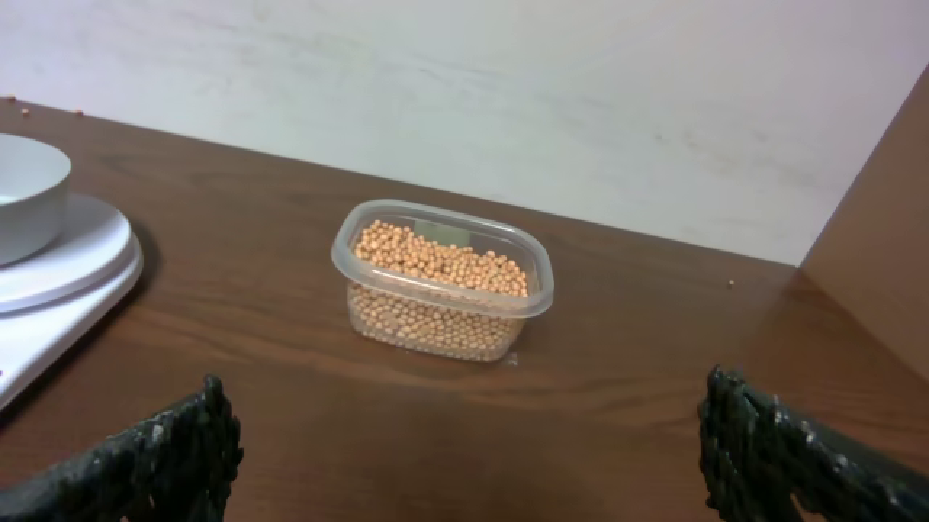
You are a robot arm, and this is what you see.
How should the gripper move sideways to get away from the bowl located at (34, 161): to the left or to the right?
Answer: right
Determine whether a 0.23 meters forward translation of the gripper moves the fingertips beyond the point level with the white scale located at (73, 280).
Answer: yes
In which horizontal direction in the image should the gripper be moved to line up with the white scale located at (73, 280)?
Answer: left
Picture-wise, is the white scale located at (73, 280) up or down from the bowl located at (34, 161)?
Answer: down
